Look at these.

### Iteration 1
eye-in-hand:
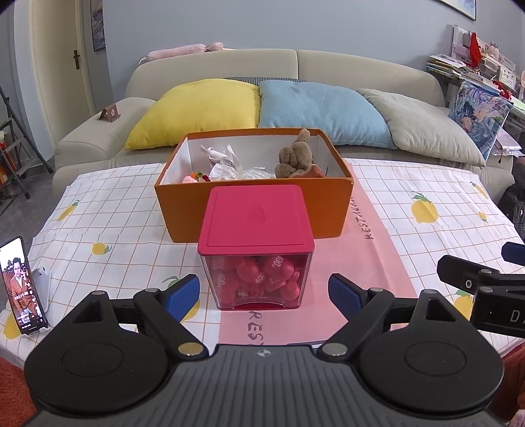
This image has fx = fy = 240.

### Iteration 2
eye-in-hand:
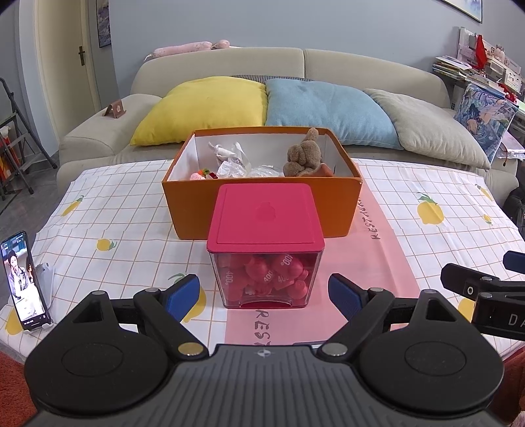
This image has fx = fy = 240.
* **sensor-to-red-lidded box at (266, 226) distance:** 25.8 centimetres
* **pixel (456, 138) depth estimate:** 59.9 centimetres
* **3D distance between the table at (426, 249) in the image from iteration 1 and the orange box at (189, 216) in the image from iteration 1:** 42.0 centimetres
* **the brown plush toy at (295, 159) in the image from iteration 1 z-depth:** 36.4 centimetres
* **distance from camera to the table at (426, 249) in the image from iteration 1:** 37.9 centimetres
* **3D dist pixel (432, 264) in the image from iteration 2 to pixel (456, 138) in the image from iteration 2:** 55.5 centimetres
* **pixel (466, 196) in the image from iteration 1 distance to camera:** 51.1 centimetres
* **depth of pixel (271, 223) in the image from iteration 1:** 26.6 centimetres
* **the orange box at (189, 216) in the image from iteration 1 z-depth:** 36.1 centimetres
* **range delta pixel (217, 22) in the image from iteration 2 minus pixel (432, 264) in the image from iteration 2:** 71.2 centimetres
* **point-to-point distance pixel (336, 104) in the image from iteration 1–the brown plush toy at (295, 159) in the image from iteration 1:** 44.3 centimetres
